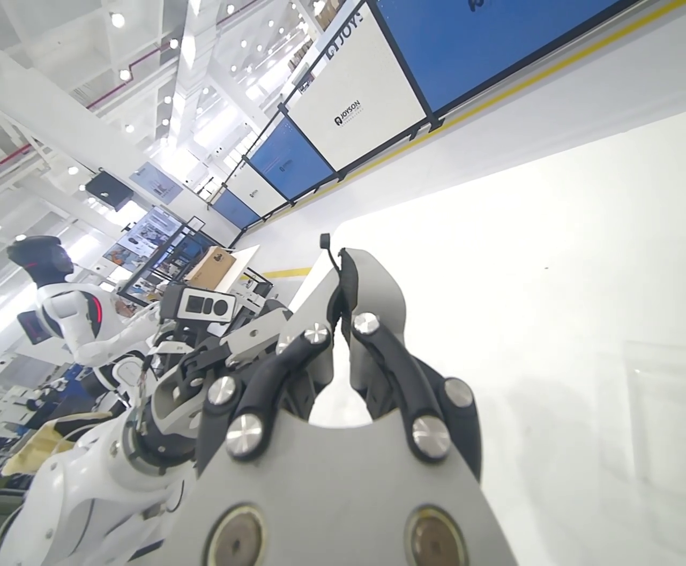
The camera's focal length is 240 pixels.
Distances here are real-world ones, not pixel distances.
Between the point at (x=310, y=94) and the point at (x=443, y=82), what's the distance?
Answer:
1.47 metres
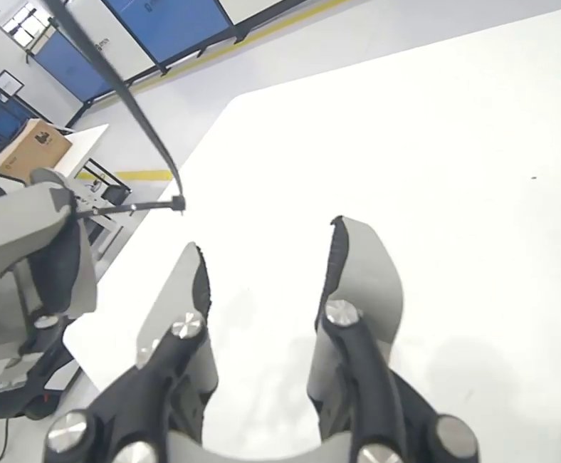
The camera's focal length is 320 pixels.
Between the point at (x=54, y=150) and the point at (x=462, y=323), what's the distance?
Answer:
2.02 metres
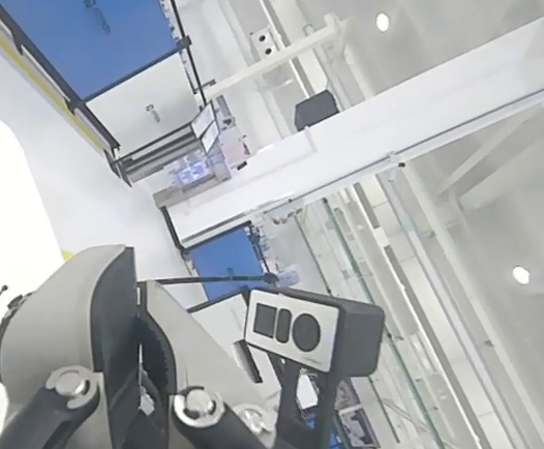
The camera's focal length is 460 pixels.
Between the point at (x=262, y=324) and the point at (x=32, y=18), what's the distance?
Answer:
2.01 metres
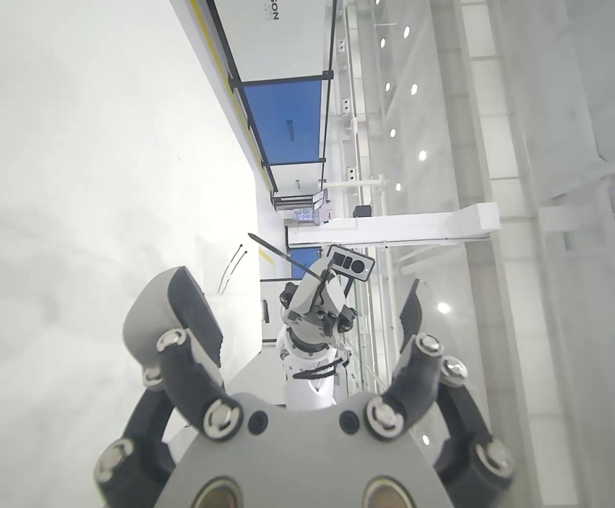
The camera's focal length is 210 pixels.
Between the point at (x=376, y=334) and the point at (x=97, y=165), what's the distance?
Answer:
4.36 metres
